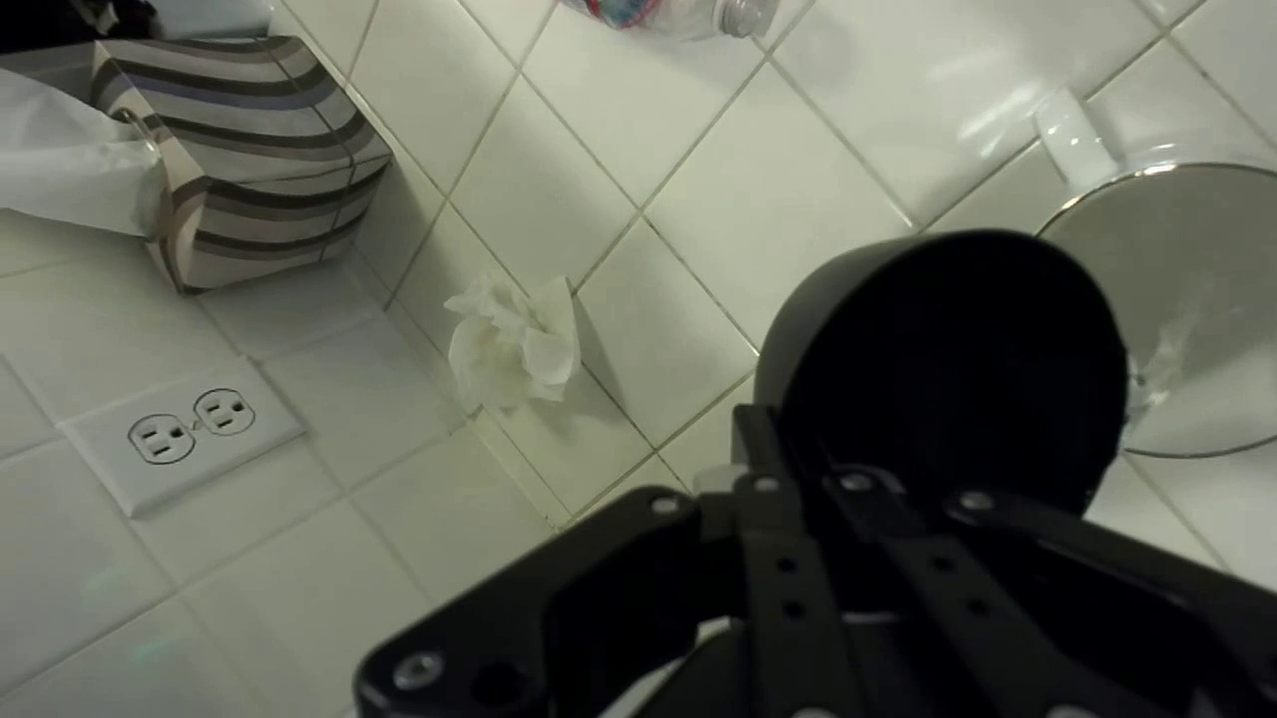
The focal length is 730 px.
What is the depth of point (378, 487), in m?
0.512
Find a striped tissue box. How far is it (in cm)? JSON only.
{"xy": [270, 165], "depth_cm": 44.5}
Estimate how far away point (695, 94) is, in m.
0.379
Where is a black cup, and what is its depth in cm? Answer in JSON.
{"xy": [943, 380], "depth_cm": 20.6}
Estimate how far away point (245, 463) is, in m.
0.463
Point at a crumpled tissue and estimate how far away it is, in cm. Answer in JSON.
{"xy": [515, 344], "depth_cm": 49.0}
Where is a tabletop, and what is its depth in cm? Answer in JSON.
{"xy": [788, 220], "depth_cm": 37.7}
